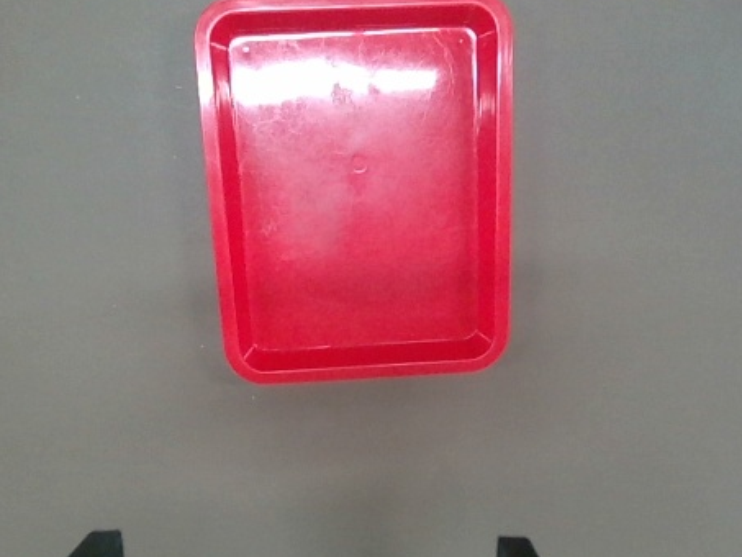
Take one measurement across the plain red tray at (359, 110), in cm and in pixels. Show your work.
Actual size ≈ 26.2 cm
Edges: (211, 191), (510, 179)
Size in the image = √((510 - 211)² + (191 - 179)²) = 299 px
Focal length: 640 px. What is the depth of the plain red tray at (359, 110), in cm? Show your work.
Depth = focal length × actual size / size in the image = 640 × 26.2 / 299 = 56.1 cm
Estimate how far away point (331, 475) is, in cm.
64.7
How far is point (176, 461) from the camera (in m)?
0.636
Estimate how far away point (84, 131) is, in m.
0.556
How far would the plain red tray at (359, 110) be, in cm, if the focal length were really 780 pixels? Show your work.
Depth = focal length × actual size / size in the image = 780 × 26.2 / 299 = 68.3 cm
